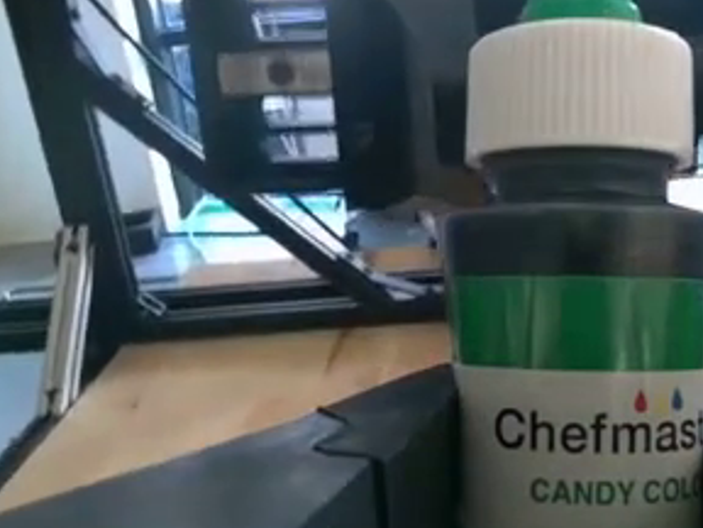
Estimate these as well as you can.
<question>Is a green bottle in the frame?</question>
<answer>yes</answer>
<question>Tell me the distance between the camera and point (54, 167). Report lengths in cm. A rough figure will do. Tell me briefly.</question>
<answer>66 cm or so.</answer>
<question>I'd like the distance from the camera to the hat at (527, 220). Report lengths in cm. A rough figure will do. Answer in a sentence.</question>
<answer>This photo doesn't show any hat.</answer>
